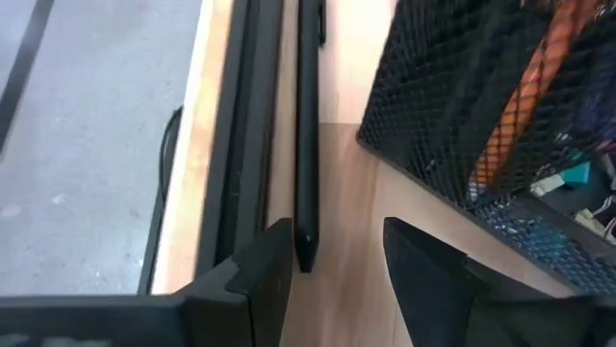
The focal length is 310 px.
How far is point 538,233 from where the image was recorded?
10.4 cm

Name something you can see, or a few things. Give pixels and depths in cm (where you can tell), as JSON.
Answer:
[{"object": "thin black pen", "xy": [306, 173], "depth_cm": 12.5}, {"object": "orange pencil", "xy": [529, 96]}, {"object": "black rail", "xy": [252, 125], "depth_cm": 12.4}]

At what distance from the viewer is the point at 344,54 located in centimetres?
15.5

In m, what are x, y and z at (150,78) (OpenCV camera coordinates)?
(-0.642, -0.396, 1.243)

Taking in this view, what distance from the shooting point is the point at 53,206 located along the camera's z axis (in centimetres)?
109.6

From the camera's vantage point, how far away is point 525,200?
3.85 inches

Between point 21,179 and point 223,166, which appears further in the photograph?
point 21,179

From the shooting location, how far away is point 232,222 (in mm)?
112

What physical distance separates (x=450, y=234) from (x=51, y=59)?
1.735m

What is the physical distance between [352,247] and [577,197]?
9.0cm

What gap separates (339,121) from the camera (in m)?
0.143

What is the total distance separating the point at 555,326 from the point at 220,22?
160mm

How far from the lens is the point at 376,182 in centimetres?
12.9

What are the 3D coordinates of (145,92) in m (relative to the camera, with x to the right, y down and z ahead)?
(-0.651, -0.337, 1.225)

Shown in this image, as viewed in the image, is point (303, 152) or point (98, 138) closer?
point (303, 152)

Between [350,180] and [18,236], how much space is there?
1.406m

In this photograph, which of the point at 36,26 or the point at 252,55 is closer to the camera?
the point at 252,55

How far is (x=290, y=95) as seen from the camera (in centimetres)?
14.2
